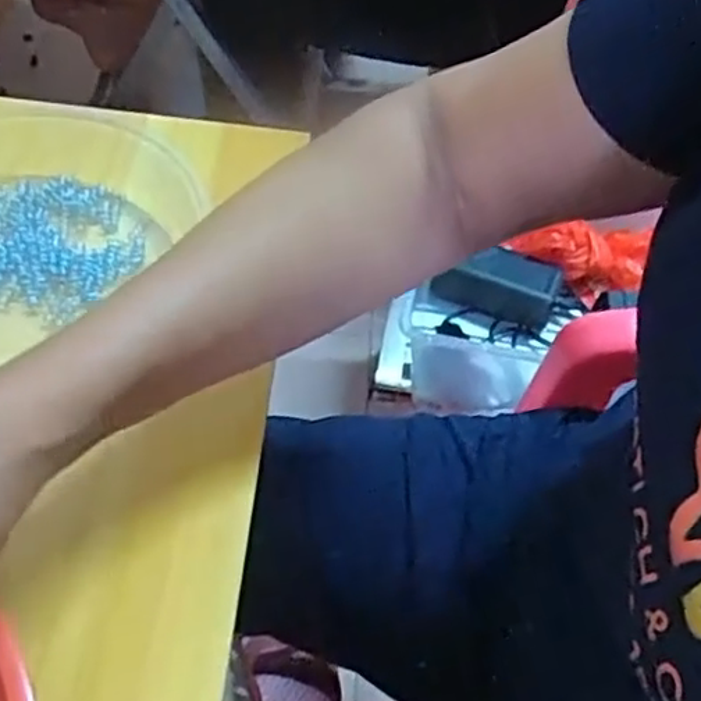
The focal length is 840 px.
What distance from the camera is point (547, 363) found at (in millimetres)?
570

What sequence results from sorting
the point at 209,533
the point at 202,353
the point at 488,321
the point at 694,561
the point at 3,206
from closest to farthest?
1. the point at 694,561
2. the point at 202,353
3. the point at 209,533
4. the point at 3,206
5. the point at 488,321

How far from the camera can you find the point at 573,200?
34.3 centimetres

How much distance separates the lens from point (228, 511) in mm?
402

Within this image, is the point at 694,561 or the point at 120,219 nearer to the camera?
the point at 694,561

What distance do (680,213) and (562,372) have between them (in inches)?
11.16

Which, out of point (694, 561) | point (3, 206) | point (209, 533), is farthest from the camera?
point (3, 206)

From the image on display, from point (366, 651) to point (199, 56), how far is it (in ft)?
3.019

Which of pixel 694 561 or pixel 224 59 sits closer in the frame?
pixel 694 561

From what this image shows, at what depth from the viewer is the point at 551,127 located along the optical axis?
0.324m

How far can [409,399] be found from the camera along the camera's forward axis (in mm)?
823

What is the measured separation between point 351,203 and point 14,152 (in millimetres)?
254

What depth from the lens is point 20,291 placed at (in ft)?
1.478

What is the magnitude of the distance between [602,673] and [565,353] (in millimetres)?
192

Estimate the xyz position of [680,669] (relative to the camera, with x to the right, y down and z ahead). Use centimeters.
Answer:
(9.7, 9.3, 25.1)

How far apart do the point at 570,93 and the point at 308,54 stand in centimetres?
96.2

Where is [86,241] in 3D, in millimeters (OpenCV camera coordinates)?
(-150, -63, 475)

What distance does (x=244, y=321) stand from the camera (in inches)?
13.24

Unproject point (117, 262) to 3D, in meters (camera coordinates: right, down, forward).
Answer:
(-0.130, -0.050, 0.468)

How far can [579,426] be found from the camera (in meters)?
0.537

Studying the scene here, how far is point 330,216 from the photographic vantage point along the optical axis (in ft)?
1.126

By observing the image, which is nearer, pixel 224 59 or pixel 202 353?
pixel 202 353

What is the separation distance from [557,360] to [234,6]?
0.739 meters
